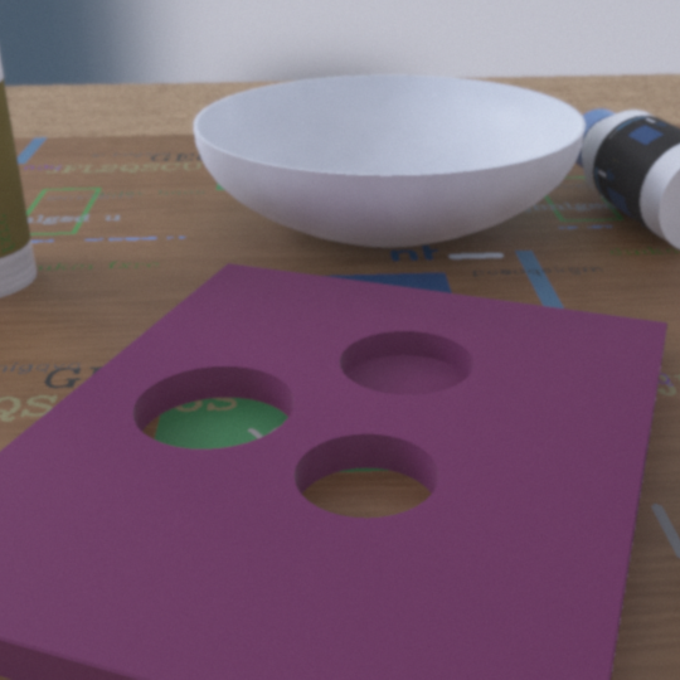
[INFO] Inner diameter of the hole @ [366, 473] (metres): 0.04
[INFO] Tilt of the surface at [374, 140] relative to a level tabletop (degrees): 39
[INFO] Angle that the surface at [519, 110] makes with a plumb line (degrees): 16
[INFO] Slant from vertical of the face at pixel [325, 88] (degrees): 7
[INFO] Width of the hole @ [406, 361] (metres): 0.04
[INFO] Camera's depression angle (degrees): 27
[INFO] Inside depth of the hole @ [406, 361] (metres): 0.01
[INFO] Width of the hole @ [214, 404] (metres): 0.05
